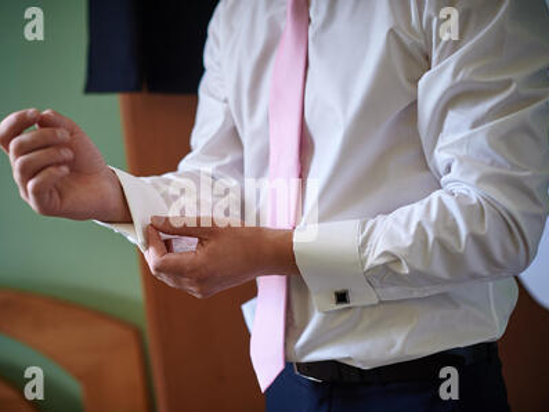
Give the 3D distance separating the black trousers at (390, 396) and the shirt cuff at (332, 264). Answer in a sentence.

The Euclidean distance from the black trousers at (390, 396) to the shirt cuff at (332, 264) measures 21 cm.

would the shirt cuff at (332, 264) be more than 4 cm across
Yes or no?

yes

